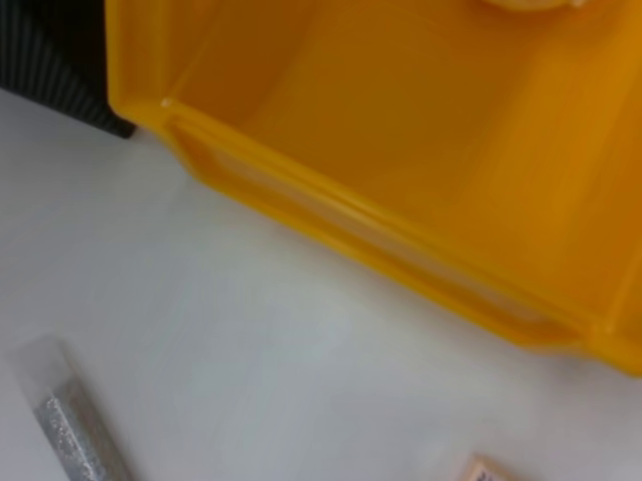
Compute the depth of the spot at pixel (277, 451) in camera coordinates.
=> Around 7.4 inches
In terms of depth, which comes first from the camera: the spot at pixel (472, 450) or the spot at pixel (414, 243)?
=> The spot at pixel (414, 243)
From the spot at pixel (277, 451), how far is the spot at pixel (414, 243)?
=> Around 3.4 inches
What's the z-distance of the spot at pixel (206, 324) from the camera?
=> Around 7.8 inches
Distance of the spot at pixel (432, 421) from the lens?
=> Around 7.5 inches
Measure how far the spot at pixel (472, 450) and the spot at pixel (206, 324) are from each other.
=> Around 3.6 inches
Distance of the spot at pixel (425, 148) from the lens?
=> Around 8.3 inches
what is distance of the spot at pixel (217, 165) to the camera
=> Around 6.7 inches
